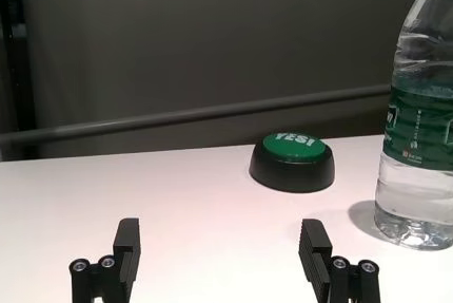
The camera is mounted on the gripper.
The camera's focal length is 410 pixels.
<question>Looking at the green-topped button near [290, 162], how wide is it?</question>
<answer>81 millimeters</answer>
